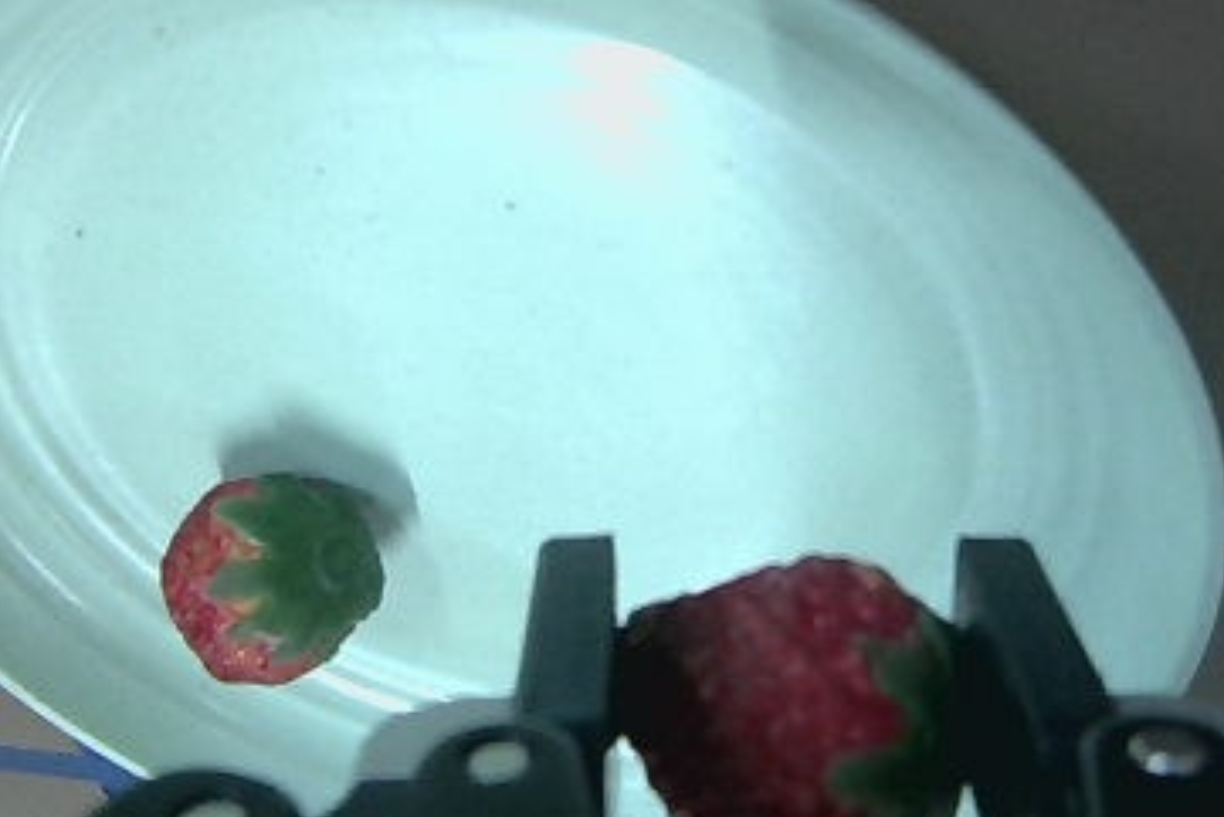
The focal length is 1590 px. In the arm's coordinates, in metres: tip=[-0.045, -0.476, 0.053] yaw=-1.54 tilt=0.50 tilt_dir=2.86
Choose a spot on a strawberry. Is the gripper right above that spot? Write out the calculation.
Strawberry: at (781, 700)
Going straight down, the gripper lands at: (791, 624)
Offset right in the image ≈ 0.002 m
Offset up in the image ≈ 0.018 m (as if seen from straight overhead; perspective puts the point's pixel below the landing spot)
Image right, in the arm's axes = (cos(yaw), sin(yaw)) = (cos(-1.54), sin(-1.54)) = (0.031, -1.000)
Image up, in the arm's axes = (-sin(yaw), cos(yaw)) = (1.000, 0.031)
Move = offset right × image right + offset up × image up = 0.002 × (0.031, -1.000) + 0.018 × (1.000, 0.031) = (0.018, -0.001) m
Goal = tip + move = (-0.045, -0.476) + (0.018, -0.001) = (-0.027, -0.477) m
Length of the move = √(0.018² + (-0.001)²) = 0.018 m
Lined up (within 0.02 m)? 0.018 < 0.02, so yes
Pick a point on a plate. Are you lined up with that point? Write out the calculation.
Plate: at (489, 194)
Going straight down, the gripper lands at: (791, 624)
Offset right in the image ≈ -0.046 m
Offset up in the image ≈ 0.006 m
Image right, in the arm's axes = (cos(yaw), sin(yaw)) = (cos(-1.54), sin(-1.54)) = (0.031, -1.000)
Image up, in the arm's axes = (-sin(yaw), cos(yaw)) = (1.000, 0.031)
Move = offset right × image right + offset up × image up = -0.046 × (0.031, -1.000) + 0.006 × (1.000, 0.031) = (0.005, 0.046) m
Goal = tip + move = (-0.045, -0.476) + (0.005, 0.046) = (-0.040, -0.430) m
Length of the move = √(0.005² + 0.046²) = 0.046 m
Lined up (within 0.02 m)? 0.046 ≥ 0.02, so no
